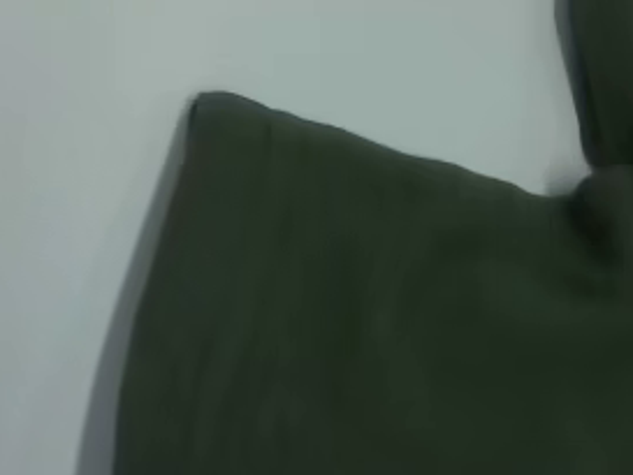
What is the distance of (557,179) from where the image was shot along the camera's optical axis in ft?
0.933

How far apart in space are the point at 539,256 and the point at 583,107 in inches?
1.70

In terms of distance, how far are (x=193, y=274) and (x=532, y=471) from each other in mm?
67

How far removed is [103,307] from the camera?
222mm

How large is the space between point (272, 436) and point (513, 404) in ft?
0.159

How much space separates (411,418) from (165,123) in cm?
6.7

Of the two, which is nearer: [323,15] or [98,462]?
[98,462]

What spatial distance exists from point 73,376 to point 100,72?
0.199 feet

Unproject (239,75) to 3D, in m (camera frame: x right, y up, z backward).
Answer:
(-0.014, 0.030, -0.261)

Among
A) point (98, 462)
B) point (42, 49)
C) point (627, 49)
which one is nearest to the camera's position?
point (98, 462)

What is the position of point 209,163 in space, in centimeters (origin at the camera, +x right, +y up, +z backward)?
(-1.9, 1.3, -24.6)

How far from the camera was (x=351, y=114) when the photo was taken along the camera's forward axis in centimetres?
26.8

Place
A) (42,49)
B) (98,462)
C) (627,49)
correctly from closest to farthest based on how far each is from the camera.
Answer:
(98,462), (42,49), (627,49)

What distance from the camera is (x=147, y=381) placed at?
0.218 metres

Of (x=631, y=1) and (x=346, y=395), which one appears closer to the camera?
(x=346, y=395)

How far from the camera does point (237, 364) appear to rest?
8.95 inches

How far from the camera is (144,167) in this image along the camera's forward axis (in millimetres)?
240

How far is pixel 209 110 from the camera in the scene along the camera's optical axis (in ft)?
0.828

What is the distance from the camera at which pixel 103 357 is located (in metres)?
0.217

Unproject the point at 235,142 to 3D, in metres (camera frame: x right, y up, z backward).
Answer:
(-0.014, 0.017, -0.251)

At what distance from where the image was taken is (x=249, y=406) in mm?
224

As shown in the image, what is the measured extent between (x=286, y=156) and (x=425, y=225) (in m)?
0.029

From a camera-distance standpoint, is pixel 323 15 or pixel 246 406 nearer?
pixel 246 406
